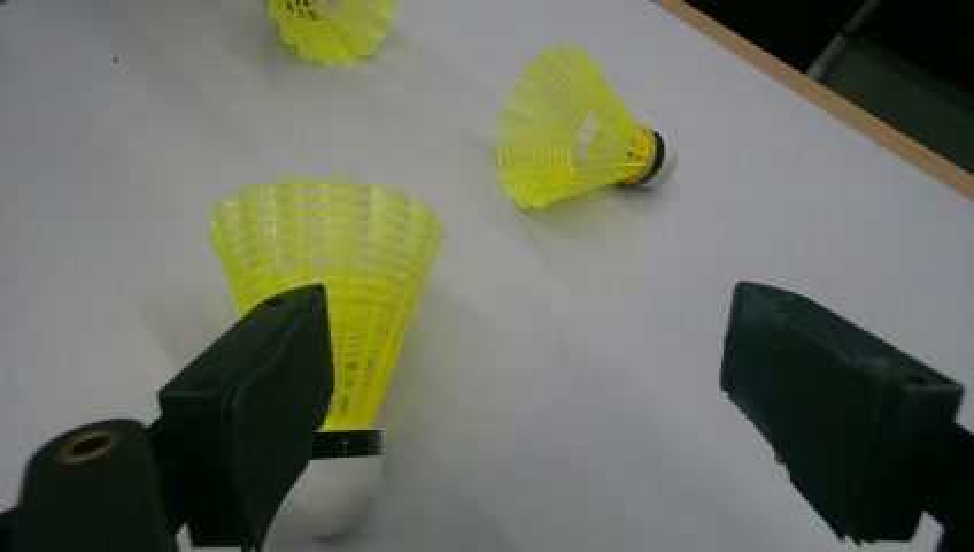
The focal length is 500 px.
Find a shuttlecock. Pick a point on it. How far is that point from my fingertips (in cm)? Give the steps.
Where the fingertips would meet: at (525, 305), depth ≈ 11.2 cm
Shuttlecock: at (566, 102), depth ≈ 22.6 cm
Ahead = object depth − fingertip depth = 22.6 − 11.2 = 11.4 cm
Right of the fingertips ≈ 2.7 cm
Down from the fingertips ≈ -8.5 cm
Total distance = √(ahead² + right² + down²) = √(11.4² + 2.7² + (-8.5)²) = 14.5 cm
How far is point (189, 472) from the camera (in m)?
0.060
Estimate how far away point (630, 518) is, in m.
0.148
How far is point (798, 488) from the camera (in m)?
0.076
